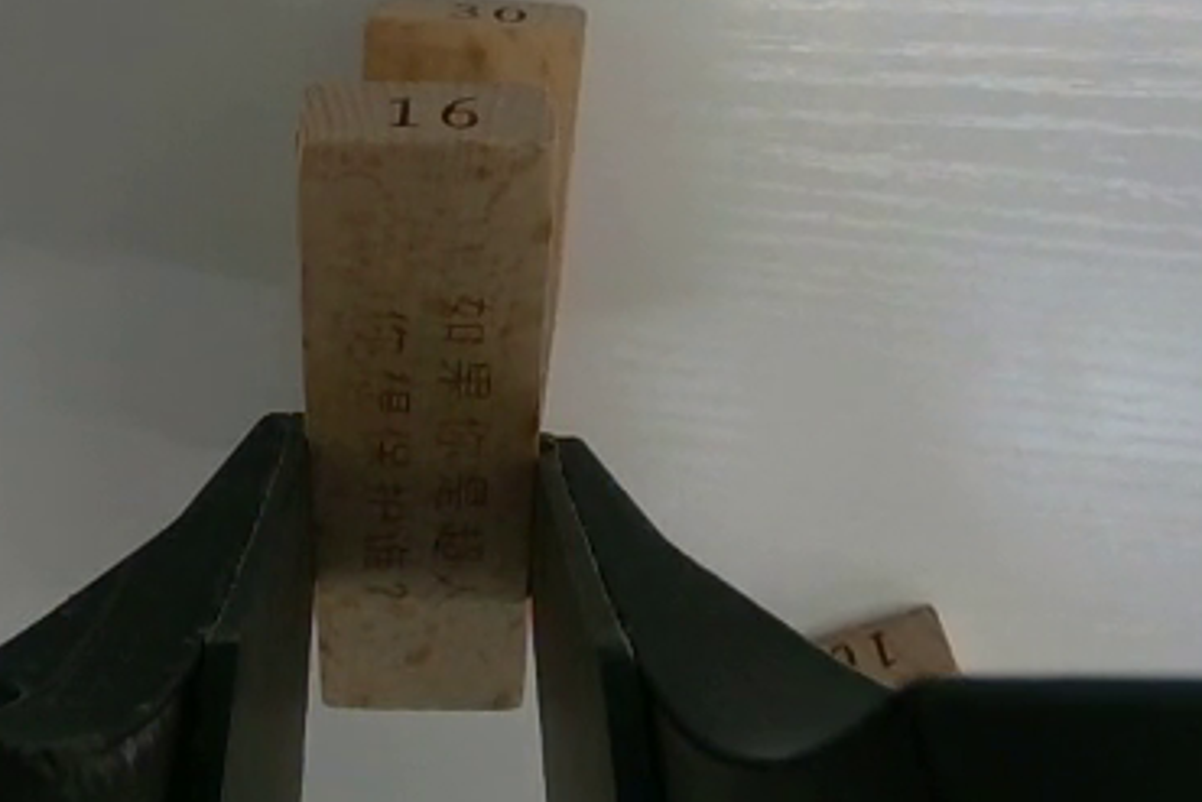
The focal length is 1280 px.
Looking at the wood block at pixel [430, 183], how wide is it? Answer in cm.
2.3 cm
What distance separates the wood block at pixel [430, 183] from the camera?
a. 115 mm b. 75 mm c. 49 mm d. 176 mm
a. 115 mm
